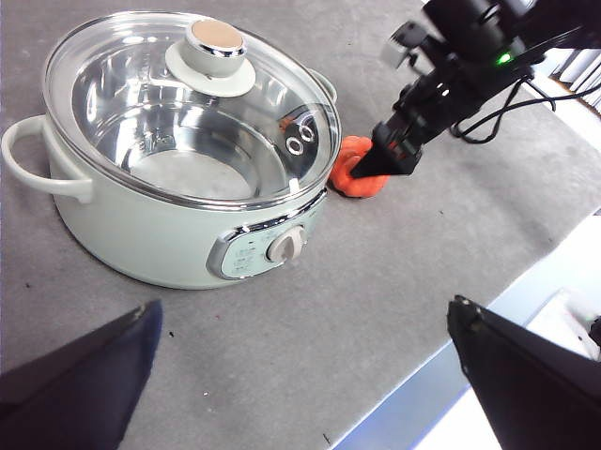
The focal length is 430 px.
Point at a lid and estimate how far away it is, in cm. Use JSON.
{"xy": [232, 147], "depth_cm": 49.1}
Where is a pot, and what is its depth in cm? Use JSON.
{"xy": [191, 136], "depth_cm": 48.3}
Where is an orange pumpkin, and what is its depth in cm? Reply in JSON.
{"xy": [355, 145], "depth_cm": 53.1}
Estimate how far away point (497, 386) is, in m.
0.107
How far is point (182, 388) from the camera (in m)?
0.350
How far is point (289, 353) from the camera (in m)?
0.397
